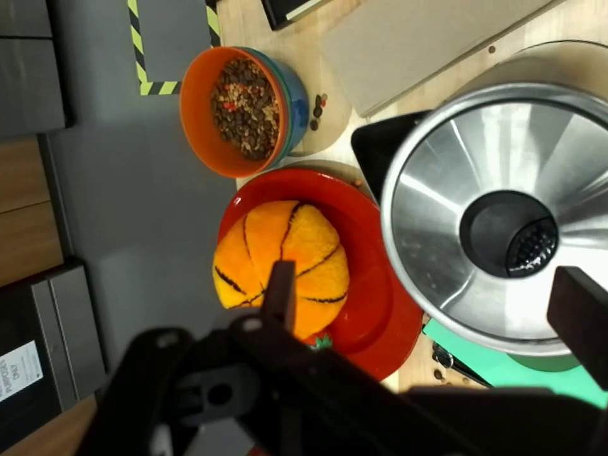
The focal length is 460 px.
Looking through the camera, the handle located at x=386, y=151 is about 0.2 m away.
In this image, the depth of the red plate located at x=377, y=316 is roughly 0.5 m.
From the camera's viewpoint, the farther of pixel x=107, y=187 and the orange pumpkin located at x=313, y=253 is pixel x=107, y=187.
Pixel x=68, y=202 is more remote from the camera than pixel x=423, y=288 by 2.2 m.
